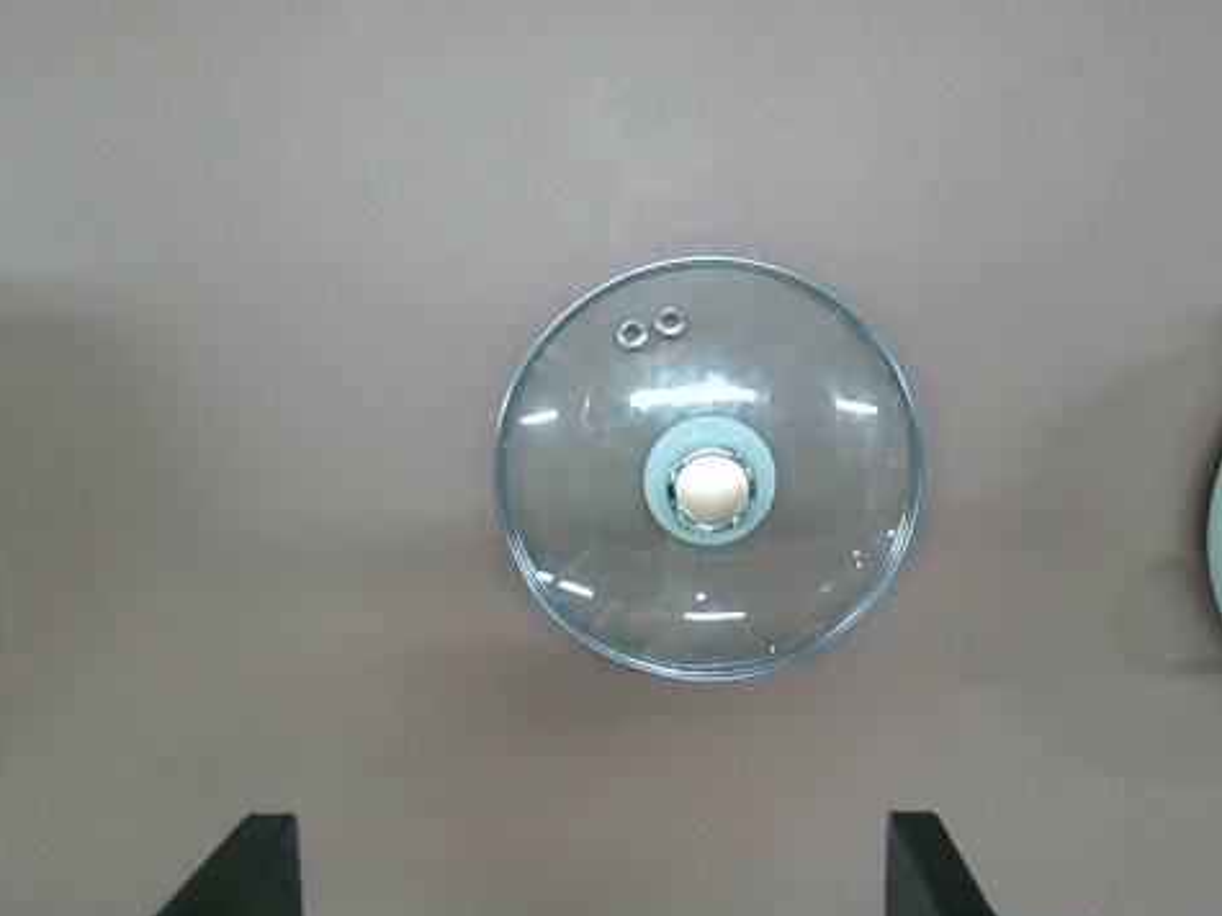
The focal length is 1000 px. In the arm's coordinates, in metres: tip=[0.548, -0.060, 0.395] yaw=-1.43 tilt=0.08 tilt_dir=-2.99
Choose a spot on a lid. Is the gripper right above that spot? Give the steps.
Lid: at (711, 461)
Where the gripper would land: (639, 448)
Gap right in the picture ≈ 0.039 m
Gap up in the picture ≈ -0.004 m
Picture right, in the arm's axes = (cos(yaw), sin(yaw)) = (cos(-1.43), sin(-1.43)) = (0.140, -0.990)
Picture up, in the arm's axes = (-sin(yaw), cos(yaw)) = (0.990, 0.140)
Move = gap right * picture right + gap up * picture up = 0.039 * (0.140, -0.990) + (-0.004) * (0.990, 0.140) = (0.002, -0.039) m
New position = tip + move = (0.548, -0.060) + (0.002, -0.039) = (0.550, -0.099) m
Distance to move = sqrt(0.002^2 + (-0.039)^2) = 0.039 m
Lined up (within 0.02 m)? 0.039 >= 0.02, so no
